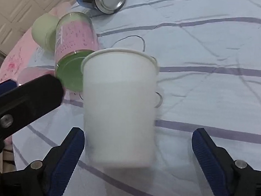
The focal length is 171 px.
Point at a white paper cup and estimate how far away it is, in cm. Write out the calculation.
Pixel: (119, 109)
Edges: (119, 48), (124, 168)
Size in the image = √((124 − 119)² + (168 − 48)²) = 120 px
Physical size ≈ 8.8 cm
Depth = focal length × physical size / size in the image = 171 × 8.8 / 120 = 12.5 cm
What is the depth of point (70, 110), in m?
0.222
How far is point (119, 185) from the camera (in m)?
0.137
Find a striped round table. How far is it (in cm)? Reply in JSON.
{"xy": [223, 51], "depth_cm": 15.2}
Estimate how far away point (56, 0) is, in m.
1.563
